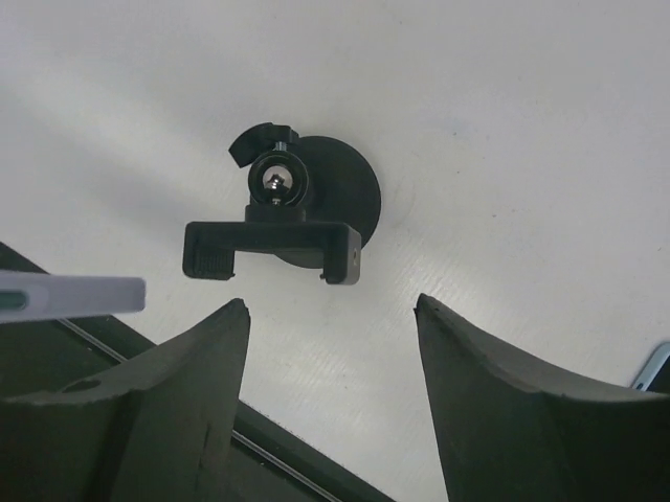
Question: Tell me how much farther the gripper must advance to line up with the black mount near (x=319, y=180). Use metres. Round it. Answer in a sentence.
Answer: Measured along the approach axis, the fingertips are short of the black mount near (x=319, y=180) by 0.19 m.

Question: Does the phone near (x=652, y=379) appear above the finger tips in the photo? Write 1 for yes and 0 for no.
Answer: 0.

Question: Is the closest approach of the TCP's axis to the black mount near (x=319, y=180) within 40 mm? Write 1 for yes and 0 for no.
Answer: 0

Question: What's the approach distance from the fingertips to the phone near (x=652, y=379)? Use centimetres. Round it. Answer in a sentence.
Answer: The phone near (x=652, y=379) lies ahead of the gripper tips, along the gripper axis, by 5 cm.

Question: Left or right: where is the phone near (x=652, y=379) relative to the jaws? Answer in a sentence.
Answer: For alignment with the phone near (x=652, y=379), the direction of travel is right.

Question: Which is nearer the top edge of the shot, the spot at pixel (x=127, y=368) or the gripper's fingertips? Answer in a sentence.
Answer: The gripper's fingertips are nearer the top of the shot than the spot at pixel (x=127, y=368).

